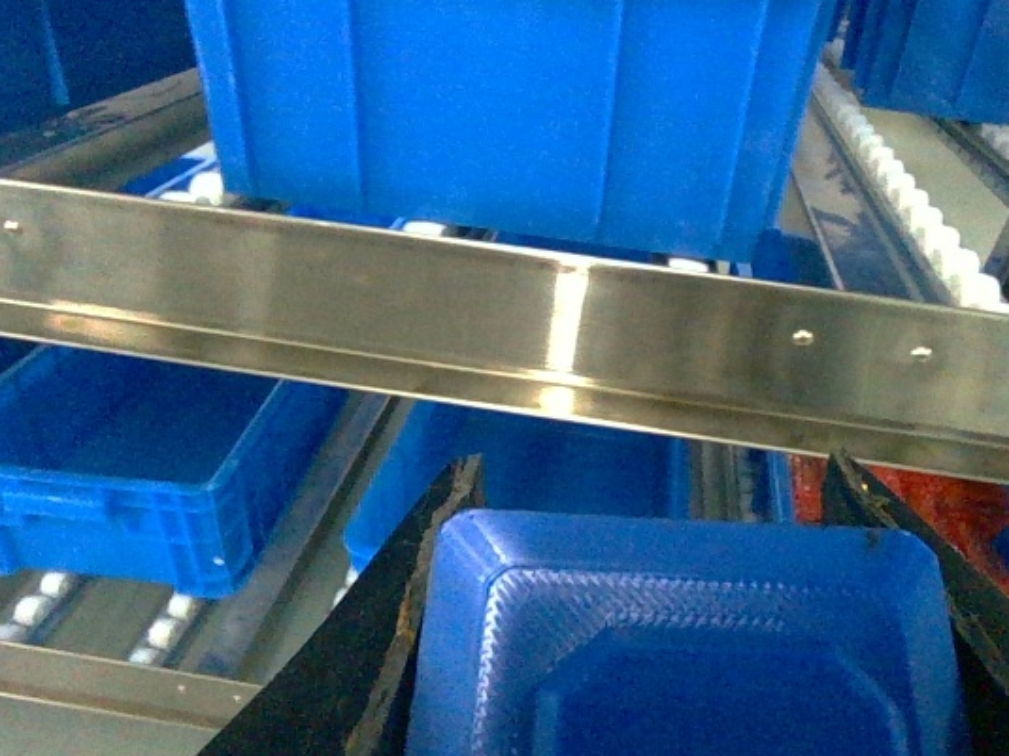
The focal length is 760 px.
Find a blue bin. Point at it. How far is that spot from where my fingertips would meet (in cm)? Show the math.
Where the fingertips would meet: at (649, 494), depth ≈ 10.0 cm
Blue bin: at (545, 63), depth ≈ 36.5 cm
Forward = object depth - fingertip depth = 36.5 - 10.0 = 26.5 cm
Right of the fingertips ≈ -2.7 cm
Down from the fingertips ≈ -14.8 cm
Straight-line distance = sqrt(forward^2 + right^2 + down^2) = sqrt(26.5^2 + (-2.7)^2 + (-14.8)^2) = 30.5 cm
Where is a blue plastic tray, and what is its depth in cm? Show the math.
Position in the image: (583, 634)
Edge pixels: (423, 633), (949, 633)
Size in the image = 949 - 423 = 526 px
Real size ≈ 4.2 cm
Distance from the camera = focal length * real size / size in the image = 760 * 4.2 / 526 = 6.1 cm
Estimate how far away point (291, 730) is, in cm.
5.5
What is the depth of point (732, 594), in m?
0.062
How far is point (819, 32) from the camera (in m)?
0.349
